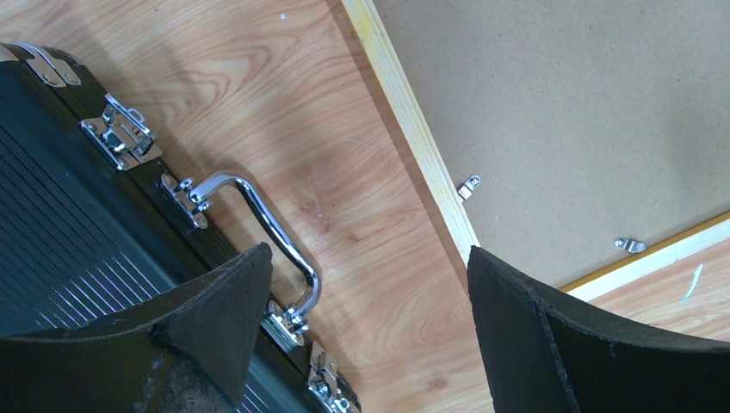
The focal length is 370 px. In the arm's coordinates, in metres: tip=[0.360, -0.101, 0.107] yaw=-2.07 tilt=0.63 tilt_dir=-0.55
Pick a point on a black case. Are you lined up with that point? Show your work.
Black case: at (102, 245)
Spot straight below the gripper: (363, 198)
Gap right in the image: about -0.125 m
Gap up in the image: about -0.008 m
Image right, in the arm's axes = (cos(yaw), sin(yaw)) = (cos(-2.07), sin(-2.07)) = (-0.479, -0.878)
Image up, in the arm's axes = (-sin(yaw), cos(yaw)) = (0.878, -0.479)
Move = gap right * image right + gap up * image up = -0.125 * (-0.479, -0.878) + (-0.008) * (0.878, -0.479) = (0.053, 0.114) m
New position = tip + move = (0.360, -0.101) + (0.053, 0.114) = (0.413, 0.013) m
Length of the move = sqrt(0.053^2 + 0.114^2) = 0.126 m
Lined up (within 0.02 m)? 0.126 >= 0.02, so no
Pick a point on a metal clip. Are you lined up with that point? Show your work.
Metal clip: at (323, 386)
Spot straight below the gripper: (363, 198)
Gap right in the image: about -0.024 m
Gap up in the image: about -0.106 m
Image right, in the arm's axes = (cos(yaw), sin(yaw)) = (cos(-2.07), sin(-2.07)) = (-0.479, -0.878)
Image up, in the arm's axes = (-sin(yaw), cos(yaw)) = (0.878, -0.479)
Move = gap right * image right + gap up * image up = -0.024 * (-0.479, -0.878) + (-0.106) * (0.878, -0.479) = (-0.082, 0.072) m
New position = tip + move = (0.360, -0.101) + (-0.082, 0.072) = (0.278, -0.029) m
Length of the move = sqrt((-0.082)^2 + 0.072^2) = 0.109 m
Lined up (within 0.02 m)? 0.109 >= 0.02, so no
